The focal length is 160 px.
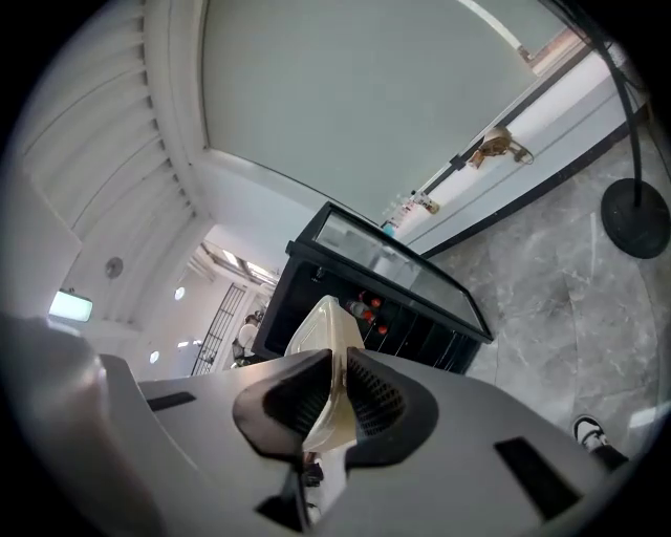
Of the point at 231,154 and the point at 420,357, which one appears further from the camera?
the point at 231,154

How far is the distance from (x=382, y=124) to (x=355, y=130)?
0.690 ft

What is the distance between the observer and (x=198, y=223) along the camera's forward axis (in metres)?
2.391

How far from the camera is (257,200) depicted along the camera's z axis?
1719 millimetres

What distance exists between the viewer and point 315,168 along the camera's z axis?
1.414 meters

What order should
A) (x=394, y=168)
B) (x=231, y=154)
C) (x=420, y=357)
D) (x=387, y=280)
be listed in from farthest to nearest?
(x=231, y=154) → (x=394, y=168) → (x=420, y=357) → (x=387, y=280)

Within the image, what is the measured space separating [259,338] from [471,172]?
1.502 metres

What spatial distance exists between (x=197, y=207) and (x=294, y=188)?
2.146m

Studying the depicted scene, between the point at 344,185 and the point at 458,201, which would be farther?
the point at 344,185

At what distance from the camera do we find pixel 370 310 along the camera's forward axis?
2.265 ft

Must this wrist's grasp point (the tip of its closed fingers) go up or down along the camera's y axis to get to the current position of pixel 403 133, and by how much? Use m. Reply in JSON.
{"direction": "up", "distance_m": 1.058}

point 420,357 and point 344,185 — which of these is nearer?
point 420,357

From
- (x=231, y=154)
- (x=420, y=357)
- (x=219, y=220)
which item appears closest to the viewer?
(x=420, y=357)

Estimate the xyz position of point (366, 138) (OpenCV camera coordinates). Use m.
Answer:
(0.224, -1.032, 1.041)

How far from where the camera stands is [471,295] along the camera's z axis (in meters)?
0.876

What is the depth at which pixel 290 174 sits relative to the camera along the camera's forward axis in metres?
1.549

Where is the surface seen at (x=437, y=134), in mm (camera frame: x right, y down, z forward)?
(713, -965, 821)

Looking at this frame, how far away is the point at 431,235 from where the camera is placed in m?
1.255

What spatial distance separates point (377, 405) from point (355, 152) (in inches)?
60.44

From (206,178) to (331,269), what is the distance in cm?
245.6

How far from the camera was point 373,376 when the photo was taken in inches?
2.97

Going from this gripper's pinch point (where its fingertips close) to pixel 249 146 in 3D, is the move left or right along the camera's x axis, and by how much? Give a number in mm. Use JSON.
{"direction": "left", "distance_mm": 960}

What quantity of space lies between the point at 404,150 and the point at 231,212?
2.407 meters

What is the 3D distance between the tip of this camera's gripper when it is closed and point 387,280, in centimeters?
43.3

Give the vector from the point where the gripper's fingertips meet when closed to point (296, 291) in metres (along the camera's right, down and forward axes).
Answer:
(-0.144, 0.025, 0.454)

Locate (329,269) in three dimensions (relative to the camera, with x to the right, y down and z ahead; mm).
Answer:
(-25, -1, 468)

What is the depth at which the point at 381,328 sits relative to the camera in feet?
2.188
